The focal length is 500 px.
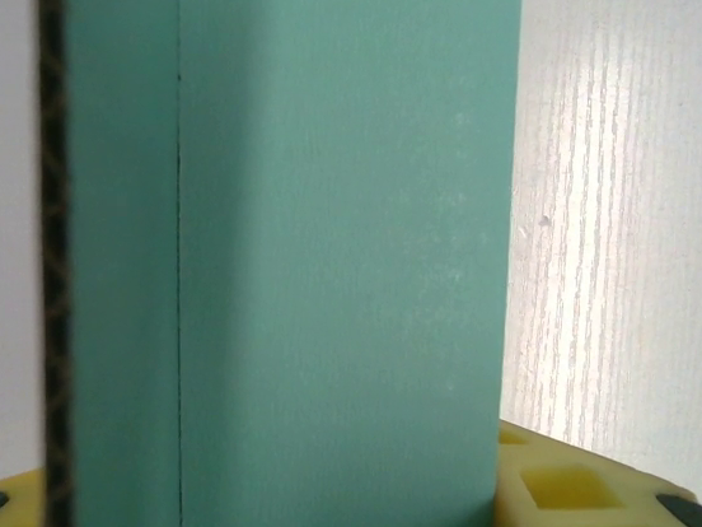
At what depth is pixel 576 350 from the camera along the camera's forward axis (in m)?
0.173

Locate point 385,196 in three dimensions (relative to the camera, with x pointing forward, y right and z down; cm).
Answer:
(6.2, 0.4, -0.8)

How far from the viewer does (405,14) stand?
6.0 centimetres

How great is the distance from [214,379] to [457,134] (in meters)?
0.043

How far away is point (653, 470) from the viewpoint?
0.177 metres

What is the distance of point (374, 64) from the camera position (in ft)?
0.198

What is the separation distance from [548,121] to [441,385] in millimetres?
132

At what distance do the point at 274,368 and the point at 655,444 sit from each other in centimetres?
16.9

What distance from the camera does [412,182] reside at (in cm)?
6.3

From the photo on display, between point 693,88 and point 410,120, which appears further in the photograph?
point 693,88

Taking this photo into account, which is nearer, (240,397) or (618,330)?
(240,397)

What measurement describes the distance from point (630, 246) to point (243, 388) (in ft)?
0.509

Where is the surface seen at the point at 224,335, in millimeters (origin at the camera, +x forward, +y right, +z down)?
(62, -16, 9)

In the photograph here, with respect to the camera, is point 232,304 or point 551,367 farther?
point 551,367

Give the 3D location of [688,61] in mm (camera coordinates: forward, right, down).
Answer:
(169, 112, -67)

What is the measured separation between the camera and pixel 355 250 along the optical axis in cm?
6.2

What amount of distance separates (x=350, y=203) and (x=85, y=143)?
0.099ft

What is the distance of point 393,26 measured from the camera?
0.197 ft

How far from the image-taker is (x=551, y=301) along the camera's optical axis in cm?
17.2

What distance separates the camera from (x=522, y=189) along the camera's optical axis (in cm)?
16.9
